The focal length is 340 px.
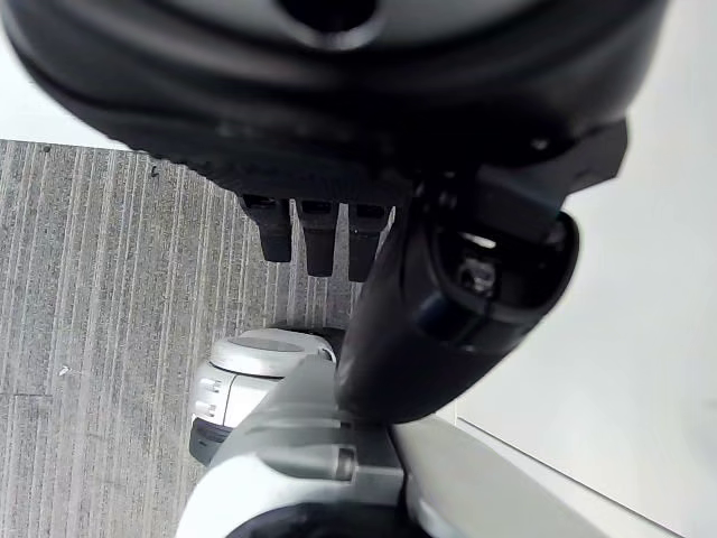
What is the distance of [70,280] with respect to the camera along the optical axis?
0.578 m

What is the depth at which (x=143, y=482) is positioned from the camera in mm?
568

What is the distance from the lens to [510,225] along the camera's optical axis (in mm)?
52

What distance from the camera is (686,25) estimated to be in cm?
19.4

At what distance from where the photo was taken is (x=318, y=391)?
3.51 inches

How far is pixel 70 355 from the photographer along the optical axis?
56.9cm

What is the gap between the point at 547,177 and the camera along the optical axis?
5.1 cm

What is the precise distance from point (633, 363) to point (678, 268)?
70 millimetres

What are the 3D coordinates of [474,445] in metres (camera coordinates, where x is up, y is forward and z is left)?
(-0.037, 0.077, -0.023)

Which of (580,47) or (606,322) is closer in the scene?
(580,47)

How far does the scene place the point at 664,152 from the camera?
0.209 meters

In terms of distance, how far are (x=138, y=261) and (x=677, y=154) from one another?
0.714 m

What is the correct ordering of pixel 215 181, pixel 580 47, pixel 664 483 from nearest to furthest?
pixel 580 47, pixel 215 181, pixel 664 483

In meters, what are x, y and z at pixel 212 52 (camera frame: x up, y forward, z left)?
(0.028, 0.041, 0.020)

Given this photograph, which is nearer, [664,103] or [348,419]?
[348,419]

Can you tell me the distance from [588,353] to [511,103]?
28.2 centimetres

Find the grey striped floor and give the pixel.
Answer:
(100, 293)

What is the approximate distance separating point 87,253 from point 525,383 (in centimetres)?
71.0
